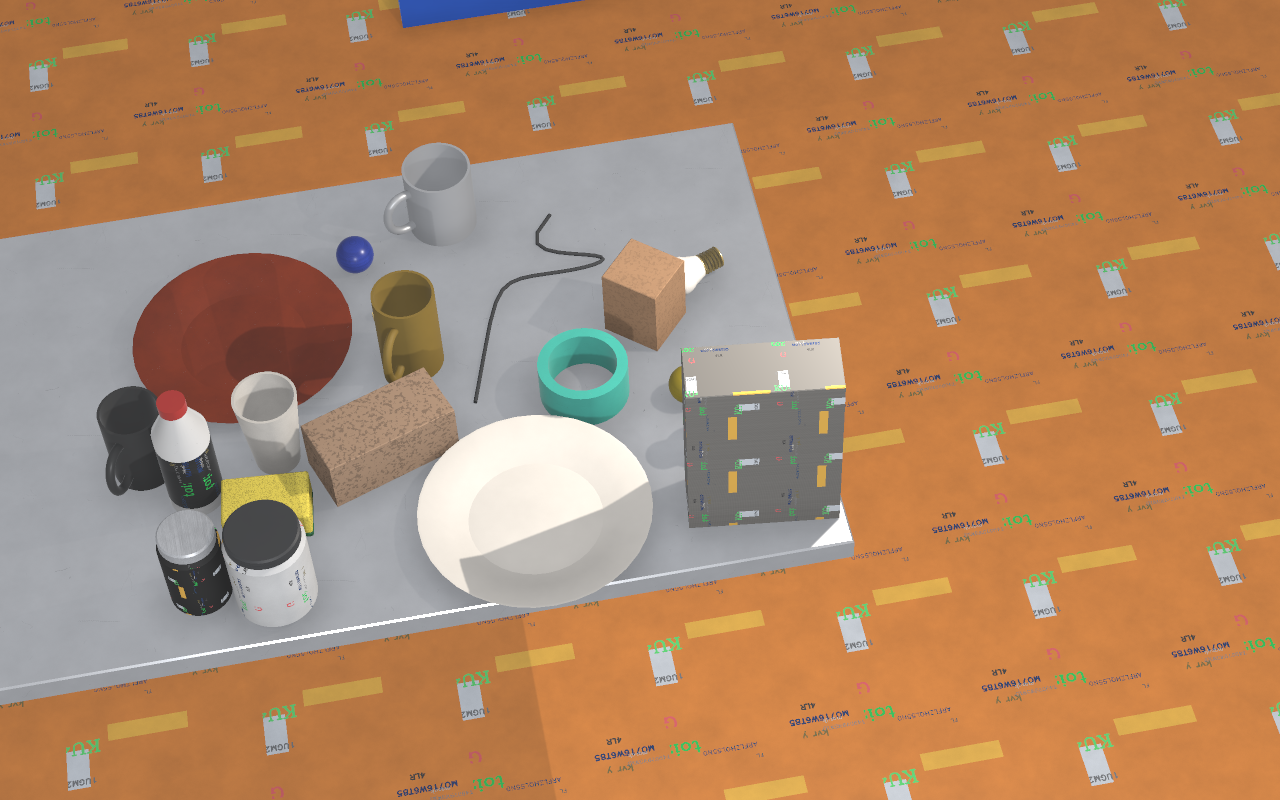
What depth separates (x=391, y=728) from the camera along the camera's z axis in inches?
142.65

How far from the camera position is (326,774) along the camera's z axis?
11.749ft

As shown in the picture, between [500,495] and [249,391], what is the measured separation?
0.952ft

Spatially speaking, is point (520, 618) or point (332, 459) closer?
point (332, 459)

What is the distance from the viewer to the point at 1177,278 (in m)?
4.084

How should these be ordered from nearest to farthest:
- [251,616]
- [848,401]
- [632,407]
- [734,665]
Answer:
[251,616], [632,407], [734,665], [848,401]

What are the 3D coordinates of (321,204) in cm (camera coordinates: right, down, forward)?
(-37.5, -23.0, 300.9)

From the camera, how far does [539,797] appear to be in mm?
3548

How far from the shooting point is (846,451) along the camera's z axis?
3896 millimetres

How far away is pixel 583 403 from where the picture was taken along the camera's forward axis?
9.065ft

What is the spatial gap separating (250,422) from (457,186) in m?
0.398

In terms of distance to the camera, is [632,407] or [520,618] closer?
[632,407]

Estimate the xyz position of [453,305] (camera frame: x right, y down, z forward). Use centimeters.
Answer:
(-21.2, -10.8, 290.7)

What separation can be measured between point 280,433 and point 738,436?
495 mm

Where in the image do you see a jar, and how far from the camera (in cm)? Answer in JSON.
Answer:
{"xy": [193, 562], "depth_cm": 258.2}

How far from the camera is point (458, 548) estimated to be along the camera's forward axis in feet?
8.821

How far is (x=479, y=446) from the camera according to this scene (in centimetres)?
276.2

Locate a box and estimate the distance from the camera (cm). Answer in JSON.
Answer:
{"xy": [763, 431], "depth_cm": 257.9}

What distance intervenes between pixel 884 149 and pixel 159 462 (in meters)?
1.903
